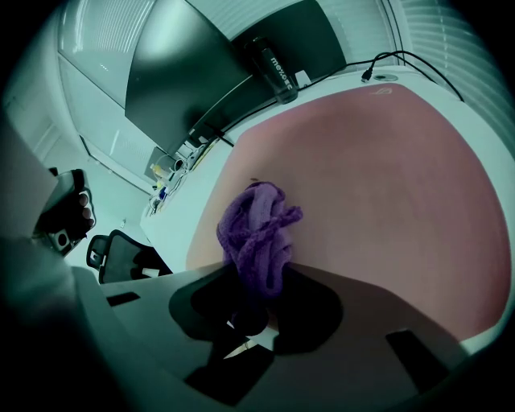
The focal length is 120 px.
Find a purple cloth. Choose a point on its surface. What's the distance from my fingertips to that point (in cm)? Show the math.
Where the fingertips would meet: pixel (250, 261), depth ≈ 10.7 cm
Purple cloth: pixel (254, 239), depth ≈ 8.5 cm
Ahead = object depth - fingertip depth = 8.5 - 10.7 = -2.2 cm
Right of the fingertips ≈ 0.4 cm
Down from the fingertips ≈ -2.8 cm
Straight-line distance = √(ahead² + right² + down²) = √((-2.2)² + 0.4² + (-2.8)²) = 3.6 cm
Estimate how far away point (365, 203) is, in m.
0.090
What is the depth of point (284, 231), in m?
0.099
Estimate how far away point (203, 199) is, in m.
0.294
